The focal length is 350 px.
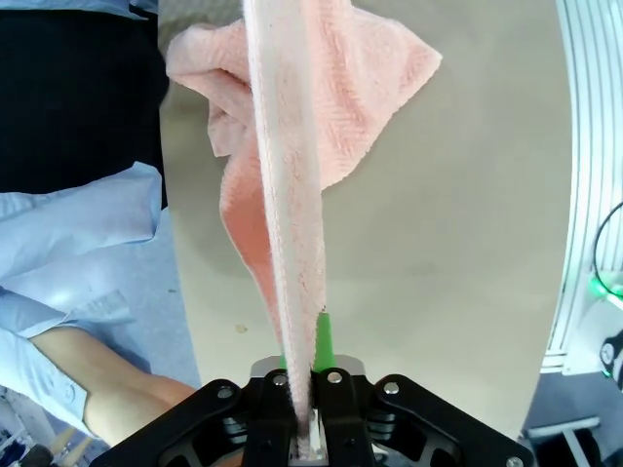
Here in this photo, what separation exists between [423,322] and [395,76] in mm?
336

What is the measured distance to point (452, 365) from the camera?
494 millimetres

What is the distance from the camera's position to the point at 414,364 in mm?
505

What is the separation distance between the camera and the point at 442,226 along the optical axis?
0.450 meters

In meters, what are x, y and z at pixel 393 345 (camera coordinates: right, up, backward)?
(0.123, -0.168, -0.504)

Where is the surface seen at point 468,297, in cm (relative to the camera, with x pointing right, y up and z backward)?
(22.3, -9.1, -46.4)

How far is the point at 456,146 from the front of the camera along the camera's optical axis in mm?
421

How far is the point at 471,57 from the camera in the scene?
1.269ft

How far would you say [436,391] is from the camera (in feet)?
1.673

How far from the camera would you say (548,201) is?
408 millimetres

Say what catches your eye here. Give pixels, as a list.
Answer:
- towel (291, 146)

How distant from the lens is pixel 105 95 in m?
0.400

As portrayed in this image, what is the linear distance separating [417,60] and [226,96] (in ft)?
0.818

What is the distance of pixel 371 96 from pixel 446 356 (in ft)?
1.268

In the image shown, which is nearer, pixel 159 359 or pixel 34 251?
pixel 34 251

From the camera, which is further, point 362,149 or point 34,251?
point 362,149

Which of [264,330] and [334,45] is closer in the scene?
[334,45]

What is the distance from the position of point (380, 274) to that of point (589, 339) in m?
0.529
